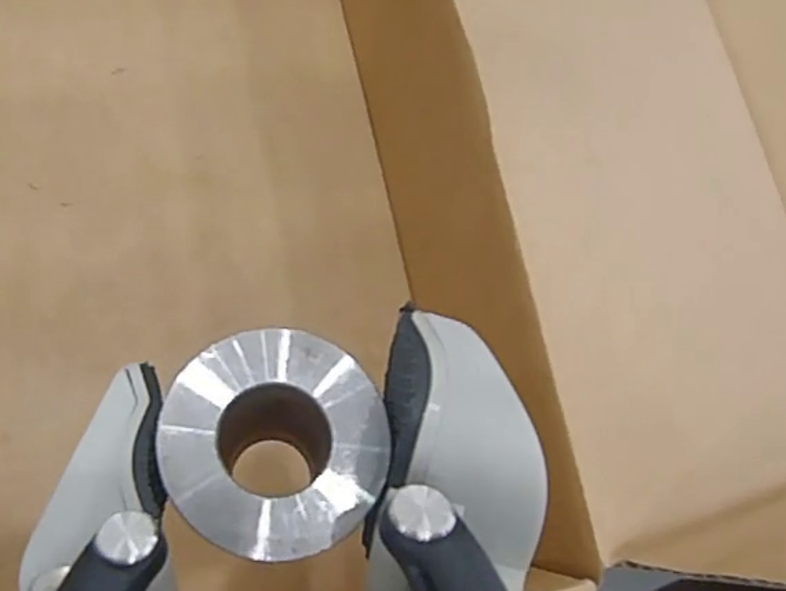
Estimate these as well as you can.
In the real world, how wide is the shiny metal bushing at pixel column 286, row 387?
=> 39 millimeters.
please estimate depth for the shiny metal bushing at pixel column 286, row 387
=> 116 millimeters.
